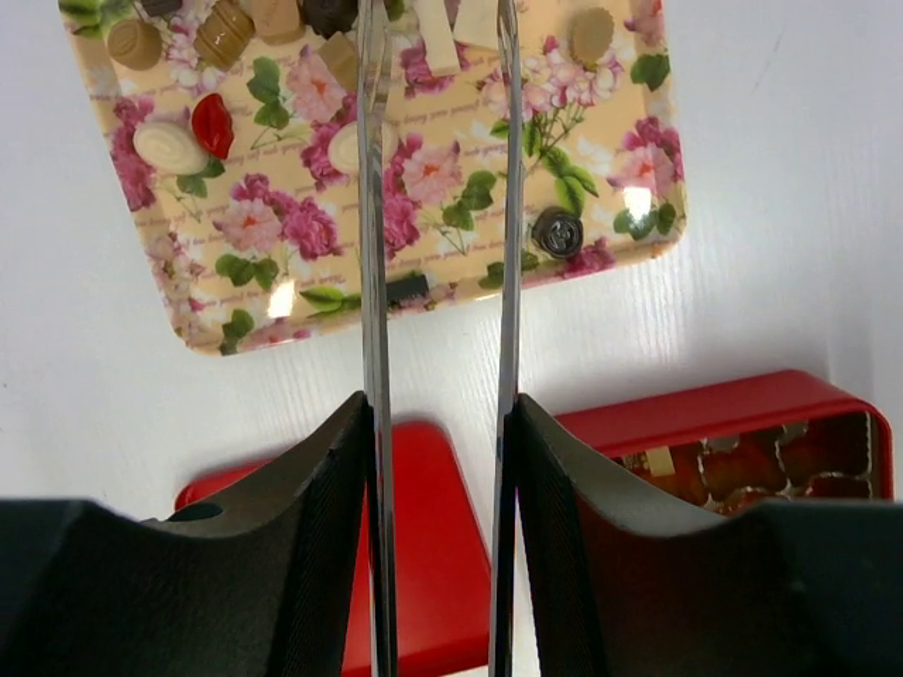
<question>To find the red sweet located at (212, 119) in a copy of this photo flipped top-to-bottom, should you look on the right or left? Return JSON.</question>
<answer>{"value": "left"}</answer>
<question>Seen from the camera, to align the gripper with the red sweet, should I move the red sweet left or right? Return JSON.</question>
<answer>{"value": "right"}</answer>
<question>In a top-bottom mirrored copy of this photo, which side shows the flowered tray located at (249, 239), left or right? Return JSON.</question>
<answer>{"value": "left"}</answer>
<question>Would the flowered tray located at (249, 239) appear on the right or left if this photo were shown mirrored? Return JSON.</question>
<answer>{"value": "right"}</answer>
